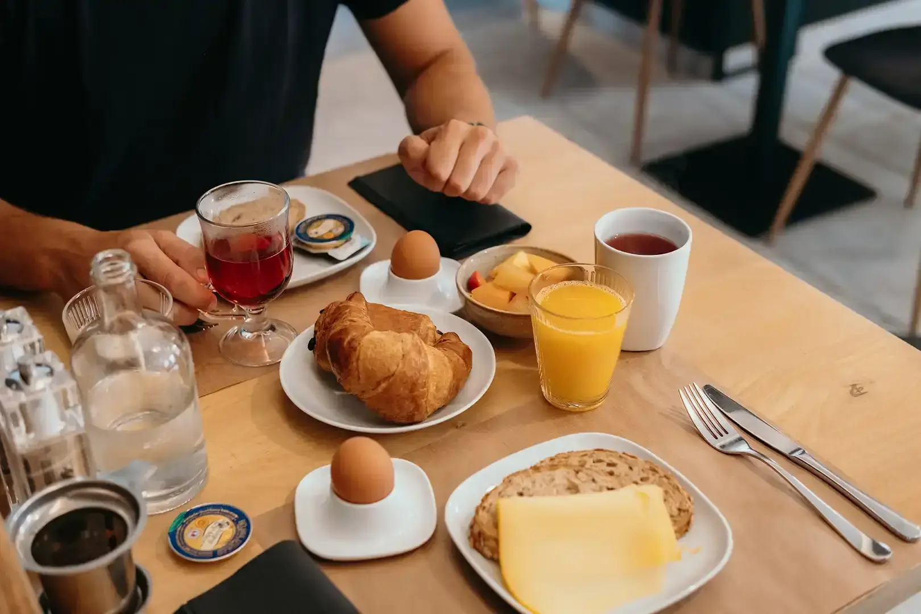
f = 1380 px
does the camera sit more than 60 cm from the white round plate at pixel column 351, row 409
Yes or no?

Yes.

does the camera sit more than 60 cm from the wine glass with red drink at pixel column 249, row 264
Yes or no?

Yes.

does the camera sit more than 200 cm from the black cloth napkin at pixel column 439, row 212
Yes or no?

No.

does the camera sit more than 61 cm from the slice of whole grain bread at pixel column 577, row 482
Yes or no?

Yes.

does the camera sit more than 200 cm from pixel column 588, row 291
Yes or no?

No.

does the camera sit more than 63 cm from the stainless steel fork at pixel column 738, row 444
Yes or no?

Yes.

